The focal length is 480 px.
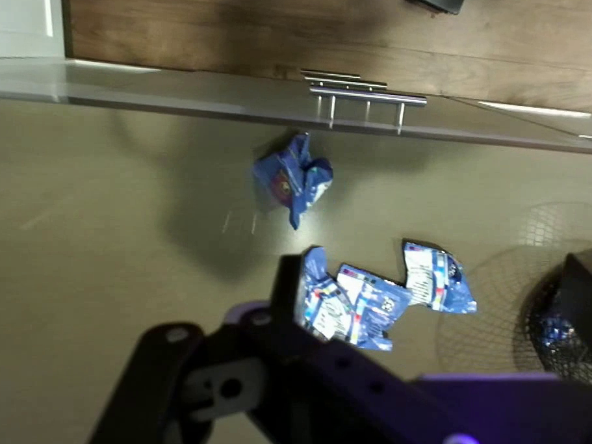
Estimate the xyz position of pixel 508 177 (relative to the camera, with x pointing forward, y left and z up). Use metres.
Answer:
(0.412, -0.191, 0.040)

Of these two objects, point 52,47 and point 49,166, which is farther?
point 52,47

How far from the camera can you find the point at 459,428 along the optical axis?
0.230ft

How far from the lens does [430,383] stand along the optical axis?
0.094 m

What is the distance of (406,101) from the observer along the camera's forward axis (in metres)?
0.501

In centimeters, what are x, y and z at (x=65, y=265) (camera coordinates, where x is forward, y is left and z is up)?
(43.5, 19.8, -3.8)

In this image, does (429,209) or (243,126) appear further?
(429,209)

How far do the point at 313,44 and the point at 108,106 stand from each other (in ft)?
3.226

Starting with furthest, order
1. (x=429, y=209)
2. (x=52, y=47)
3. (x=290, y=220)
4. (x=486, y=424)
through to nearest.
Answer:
(x=52, y=47)
(x=429, y=209)
(x=290, y=220)
(x=486, y=424)

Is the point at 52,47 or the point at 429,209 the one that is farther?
the point at 52,47

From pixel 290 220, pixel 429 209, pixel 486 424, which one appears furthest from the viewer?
pixel 429 209

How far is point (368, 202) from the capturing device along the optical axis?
0.418m

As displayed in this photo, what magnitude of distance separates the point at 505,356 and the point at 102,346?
398 millimetres

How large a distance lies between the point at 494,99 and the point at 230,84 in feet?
2.716

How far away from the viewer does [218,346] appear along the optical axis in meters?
0.115

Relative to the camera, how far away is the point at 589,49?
1.271 meters

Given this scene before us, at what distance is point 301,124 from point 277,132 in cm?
2.2

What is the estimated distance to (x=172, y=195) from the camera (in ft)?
1.360

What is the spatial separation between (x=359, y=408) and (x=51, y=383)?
0.481m

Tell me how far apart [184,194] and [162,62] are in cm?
99.5

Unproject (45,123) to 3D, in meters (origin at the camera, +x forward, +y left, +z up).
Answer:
(0.393, 0.192, 0.076)

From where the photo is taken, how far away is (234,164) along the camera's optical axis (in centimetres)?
40.6

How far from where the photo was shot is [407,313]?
457 mm
